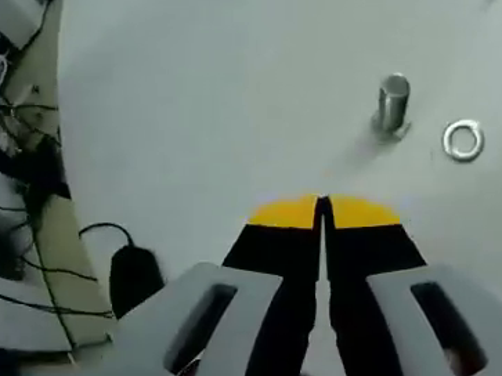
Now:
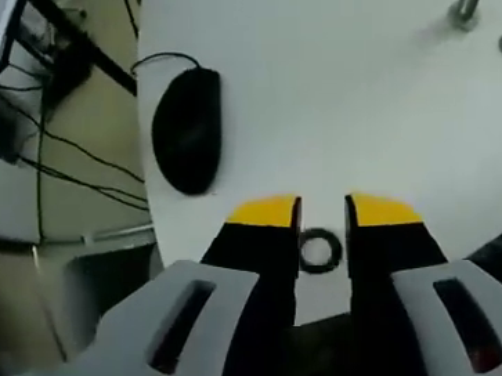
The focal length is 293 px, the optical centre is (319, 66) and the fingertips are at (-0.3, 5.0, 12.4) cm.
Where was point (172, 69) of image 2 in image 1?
[110, 243]
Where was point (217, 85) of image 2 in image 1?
[152, 261]
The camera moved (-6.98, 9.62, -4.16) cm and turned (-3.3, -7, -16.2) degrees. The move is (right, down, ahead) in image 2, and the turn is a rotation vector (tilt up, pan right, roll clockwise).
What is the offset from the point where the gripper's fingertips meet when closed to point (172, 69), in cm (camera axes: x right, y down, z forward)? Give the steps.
Same point in image 1: (110, 243)
Lens distortion: too large to triangulate
Depth by eye ≈ 27.2 cm
Right of the camera ≈ -15.0 cm
Down from the camera ≈ 0.3 cm
Offset = (right, down, depth) − fingertips = (-15.0, 0.3, 27.2) − (-0.3, 5.0, 12.4) = (-14.7, -4.7, 14.8) cm
Between the fingers? no
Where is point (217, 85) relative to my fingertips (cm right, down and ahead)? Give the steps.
Same point in image 1: (152, 261)
Lens distortion: too large to triangulate
Depth by eye ≈ 24.8 cm
Right of the camera ≈ -9.0 cm
Down from the camera ≈ 1.6 cm
Offset = (right, down, depth) − fingertips = (-9.0, 1.6, 24.8) − (-0.3, 5.0, 12.4) = (-8.7, -3.4, 12.4) cm
Between the fingers? no
